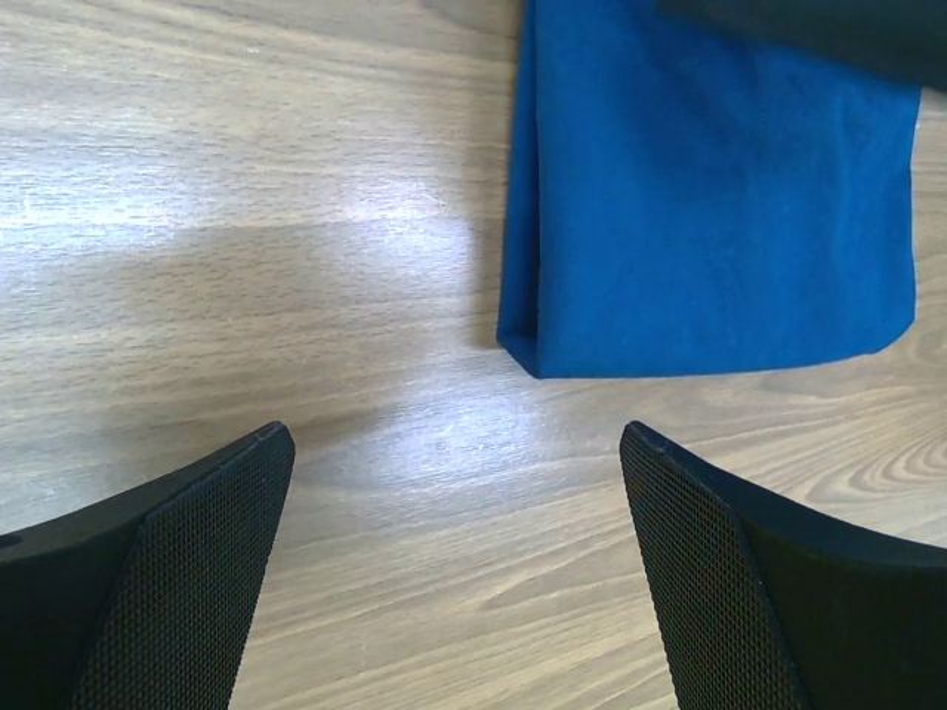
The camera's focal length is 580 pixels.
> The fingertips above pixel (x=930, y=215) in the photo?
no
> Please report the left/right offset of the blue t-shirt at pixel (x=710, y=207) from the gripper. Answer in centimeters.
right: 9.3 cm
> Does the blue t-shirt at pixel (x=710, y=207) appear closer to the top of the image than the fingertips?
yes
